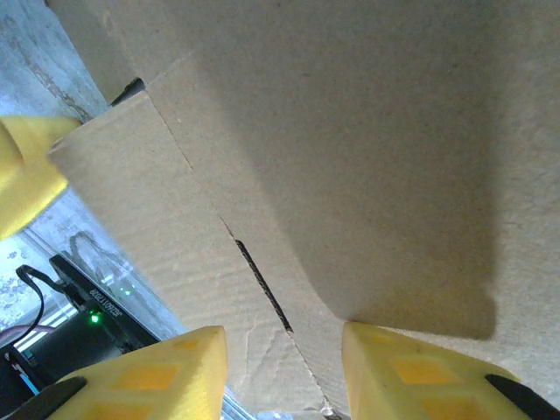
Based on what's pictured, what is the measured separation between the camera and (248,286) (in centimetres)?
12.0

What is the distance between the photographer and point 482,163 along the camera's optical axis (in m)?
0.055

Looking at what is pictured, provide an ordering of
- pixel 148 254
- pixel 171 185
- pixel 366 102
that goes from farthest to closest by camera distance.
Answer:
pixel 148 254 → pixel 171 185 → pixel 366 102

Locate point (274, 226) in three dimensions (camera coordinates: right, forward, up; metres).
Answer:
(-0.002, 0.097, -0.004)

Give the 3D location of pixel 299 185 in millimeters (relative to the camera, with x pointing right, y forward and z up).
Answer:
(4, 82, 6)

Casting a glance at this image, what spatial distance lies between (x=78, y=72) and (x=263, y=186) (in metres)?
0.085

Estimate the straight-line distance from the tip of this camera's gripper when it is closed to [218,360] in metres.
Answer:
0.019

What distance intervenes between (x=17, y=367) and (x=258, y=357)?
24.9 centimetres

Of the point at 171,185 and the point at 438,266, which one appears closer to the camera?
the point at 438,266

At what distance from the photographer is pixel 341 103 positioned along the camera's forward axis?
0.211ft

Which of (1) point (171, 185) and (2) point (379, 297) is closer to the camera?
(2) point (379, 297)

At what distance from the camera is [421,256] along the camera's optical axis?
7.2cm

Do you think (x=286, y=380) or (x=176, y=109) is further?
(x=286, y=380)

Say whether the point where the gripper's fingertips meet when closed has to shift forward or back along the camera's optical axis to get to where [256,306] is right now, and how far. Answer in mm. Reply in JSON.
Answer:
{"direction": "forward", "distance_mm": 31}

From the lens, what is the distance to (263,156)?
0.276ft

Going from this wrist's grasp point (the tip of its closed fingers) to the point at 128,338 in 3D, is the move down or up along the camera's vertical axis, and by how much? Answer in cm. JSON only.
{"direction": "down", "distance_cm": 7.7}

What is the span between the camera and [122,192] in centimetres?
11.7

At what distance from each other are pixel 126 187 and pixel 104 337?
24.2cm

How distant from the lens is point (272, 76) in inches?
2.77

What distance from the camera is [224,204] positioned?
0.105 m

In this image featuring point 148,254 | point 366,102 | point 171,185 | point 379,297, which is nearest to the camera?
point 366,102

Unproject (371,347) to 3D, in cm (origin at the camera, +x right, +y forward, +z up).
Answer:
(2.0, 7.5, -3.0)

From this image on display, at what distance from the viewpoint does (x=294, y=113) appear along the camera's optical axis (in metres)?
0.072

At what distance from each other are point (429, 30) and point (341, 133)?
24 millimetres

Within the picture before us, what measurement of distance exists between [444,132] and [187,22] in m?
0.060

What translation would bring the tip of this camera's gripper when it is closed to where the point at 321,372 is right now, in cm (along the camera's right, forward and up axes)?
(1.4, 3.4, -2.5)
